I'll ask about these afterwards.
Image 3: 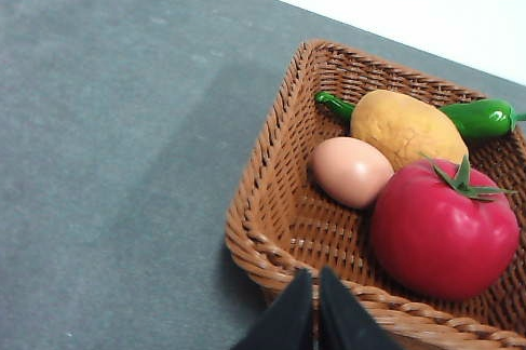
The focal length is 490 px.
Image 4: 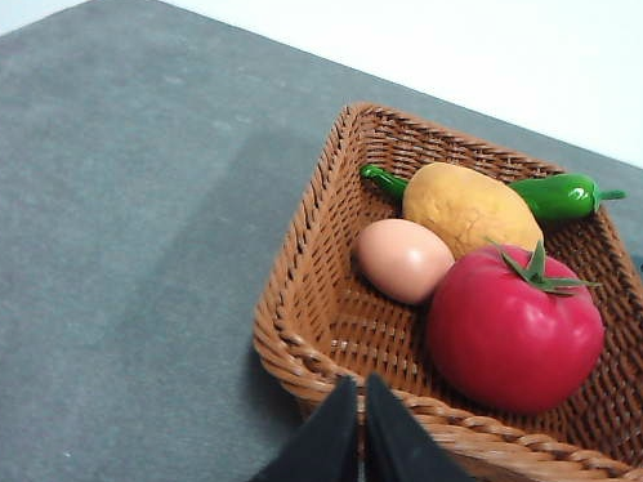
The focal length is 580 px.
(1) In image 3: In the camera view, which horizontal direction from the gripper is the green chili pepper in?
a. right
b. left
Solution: a
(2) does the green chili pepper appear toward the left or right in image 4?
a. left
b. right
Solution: b
